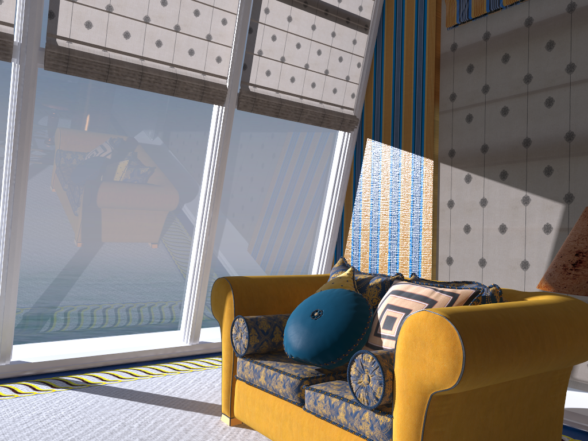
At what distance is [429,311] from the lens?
1727 mm

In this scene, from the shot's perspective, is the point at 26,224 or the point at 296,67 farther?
the point at 26,224

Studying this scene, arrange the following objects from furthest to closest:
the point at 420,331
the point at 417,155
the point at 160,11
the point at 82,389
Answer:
1. the point at 417,155
2. the point at 160,11
3. the point at 82,389
4. the point at 420,331

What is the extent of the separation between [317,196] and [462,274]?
26.3 m

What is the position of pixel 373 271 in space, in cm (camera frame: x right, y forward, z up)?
(66, 490, -44)

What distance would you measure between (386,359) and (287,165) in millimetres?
28110

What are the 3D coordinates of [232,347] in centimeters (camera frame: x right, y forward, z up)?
(-39, 278, -66)

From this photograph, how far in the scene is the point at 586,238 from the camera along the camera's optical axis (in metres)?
1.24

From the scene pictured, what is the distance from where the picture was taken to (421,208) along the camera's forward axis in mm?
4473

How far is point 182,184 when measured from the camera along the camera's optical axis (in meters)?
26.9

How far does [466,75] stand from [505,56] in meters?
0.35

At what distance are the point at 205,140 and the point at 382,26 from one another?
77.7ft

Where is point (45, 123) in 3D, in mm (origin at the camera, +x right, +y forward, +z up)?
(-11928, 23424, 4699)

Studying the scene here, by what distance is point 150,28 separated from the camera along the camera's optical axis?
376 centimetres

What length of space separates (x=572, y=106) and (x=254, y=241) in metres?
26.0

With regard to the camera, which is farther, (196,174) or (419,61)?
(196,174)

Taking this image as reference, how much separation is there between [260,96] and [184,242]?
23501mm

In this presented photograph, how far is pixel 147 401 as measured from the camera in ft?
10.5

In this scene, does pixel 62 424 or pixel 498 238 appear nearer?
pixel 62 424

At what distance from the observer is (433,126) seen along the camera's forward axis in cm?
440

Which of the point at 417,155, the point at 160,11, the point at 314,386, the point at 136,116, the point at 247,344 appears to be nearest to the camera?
the point at 314,386

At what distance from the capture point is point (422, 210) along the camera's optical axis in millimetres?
4463

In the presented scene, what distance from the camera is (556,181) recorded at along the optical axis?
11.7 ft
